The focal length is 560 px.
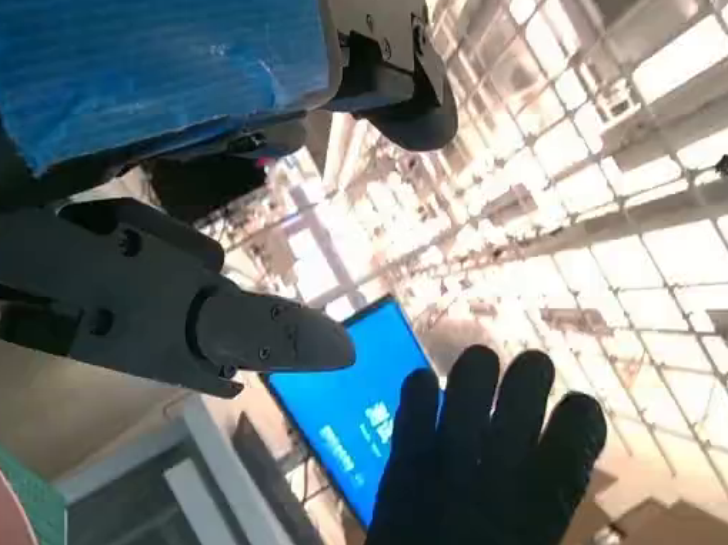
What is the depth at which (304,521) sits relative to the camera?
120.5cm

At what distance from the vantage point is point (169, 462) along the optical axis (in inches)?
42.14

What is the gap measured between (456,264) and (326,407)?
15.830 ft

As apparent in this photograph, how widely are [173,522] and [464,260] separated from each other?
16.493 ft

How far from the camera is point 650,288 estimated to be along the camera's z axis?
374.5cm

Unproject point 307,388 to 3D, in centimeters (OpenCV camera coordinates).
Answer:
(-11.2, 23.0, 111.2)

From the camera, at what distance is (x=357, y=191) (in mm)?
5452

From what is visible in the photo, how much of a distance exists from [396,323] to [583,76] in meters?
2.738

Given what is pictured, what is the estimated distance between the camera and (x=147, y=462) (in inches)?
42.25

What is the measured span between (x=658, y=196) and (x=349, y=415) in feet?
9.197

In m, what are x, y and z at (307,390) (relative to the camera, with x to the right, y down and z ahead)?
(-0.112, 0.233, 1.112)

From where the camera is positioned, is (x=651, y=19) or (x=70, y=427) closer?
(x=70, y=427)

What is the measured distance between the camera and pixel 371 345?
116.0 cm

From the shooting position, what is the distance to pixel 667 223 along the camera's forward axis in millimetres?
3268

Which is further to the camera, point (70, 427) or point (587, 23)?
point (587, 23)

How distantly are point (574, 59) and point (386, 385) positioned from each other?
2826mm

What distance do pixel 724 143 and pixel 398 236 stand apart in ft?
10.791

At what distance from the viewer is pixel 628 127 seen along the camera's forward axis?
10.458 ft

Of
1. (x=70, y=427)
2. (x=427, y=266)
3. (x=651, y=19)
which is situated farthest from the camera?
(x=427, y=266)

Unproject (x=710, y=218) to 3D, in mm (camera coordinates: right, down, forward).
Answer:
(1809, -281, 2967)

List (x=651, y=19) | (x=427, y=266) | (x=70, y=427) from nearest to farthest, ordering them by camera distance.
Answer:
(x=70, y=427), (x=651, y=19), (x=427, y=266)

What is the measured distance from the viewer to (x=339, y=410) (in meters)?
1.139
